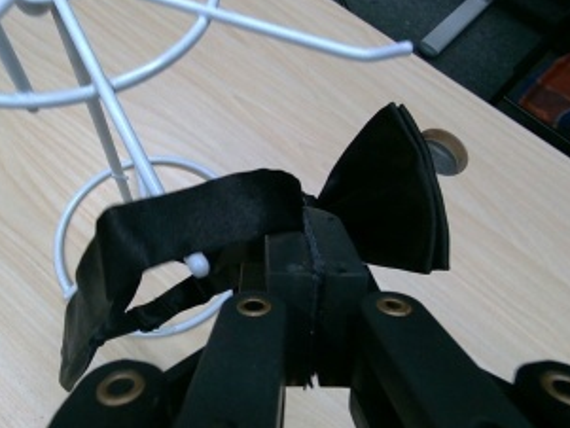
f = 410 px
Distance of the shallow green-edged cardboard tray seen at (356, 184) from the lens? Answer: I can't answer that: there isn't a shallow green-edged cardboard tray in the photo.
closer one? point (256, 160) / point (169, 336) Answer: Point (169, 336) is the nearer one.
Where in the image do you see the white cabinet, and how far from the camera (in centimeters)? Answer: I don't see a white cabinet.
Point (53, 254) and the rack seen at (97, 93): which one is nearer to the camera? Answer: The rack seen at (97, 93) is closer.
